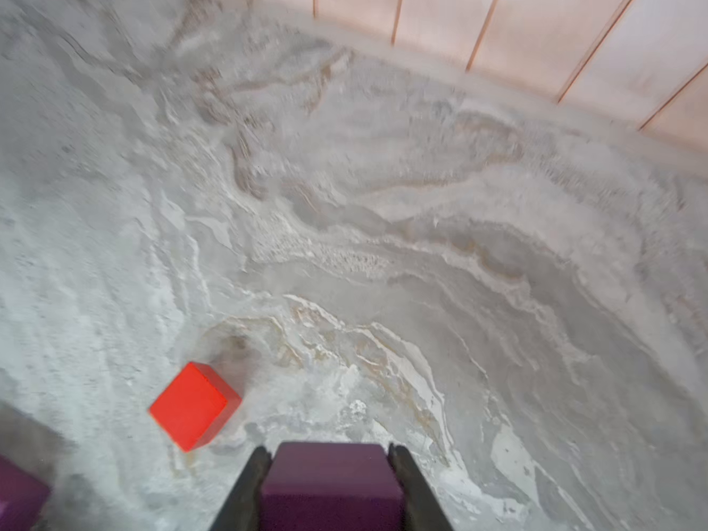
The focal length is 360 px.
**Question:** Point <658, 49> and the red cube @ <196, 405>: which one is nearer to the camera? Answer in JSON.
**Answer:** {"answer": "red cube @ <196, 405>"}

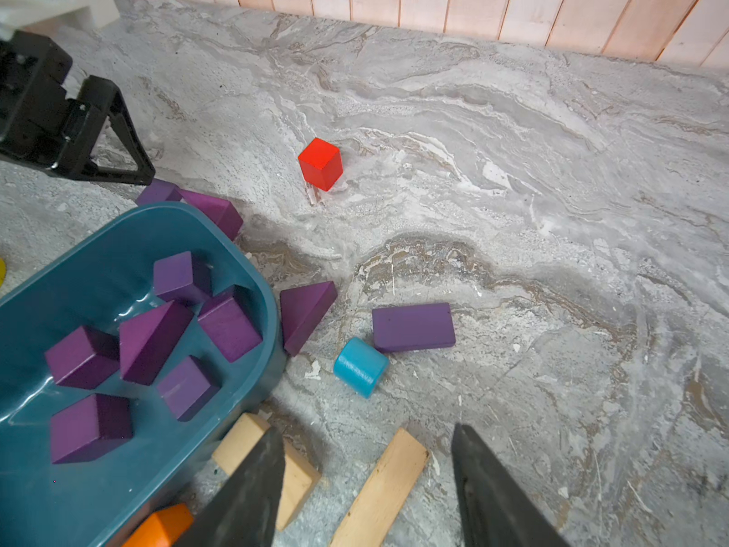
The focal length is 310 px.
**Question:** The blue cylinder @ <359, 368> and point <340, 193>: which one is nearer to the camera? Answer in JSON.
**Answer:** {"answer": "blue cylinder @ <359, 368>"}

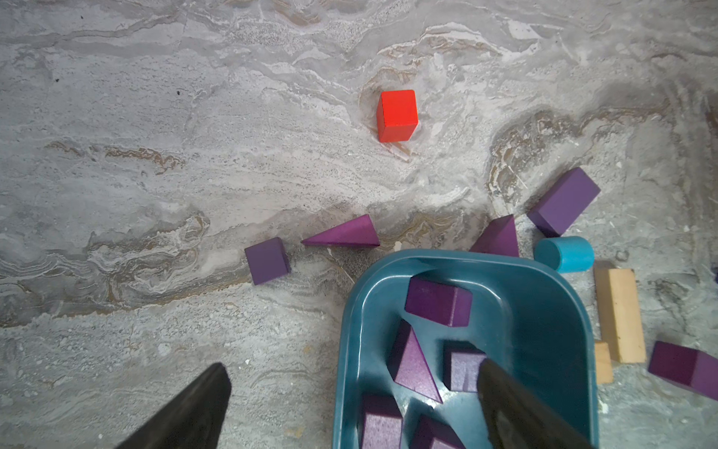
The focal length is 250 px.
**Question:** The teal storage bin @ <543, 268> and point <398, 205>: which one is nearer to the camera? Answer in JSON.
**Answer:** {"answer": "teal storage bin @ <543, 268>"}

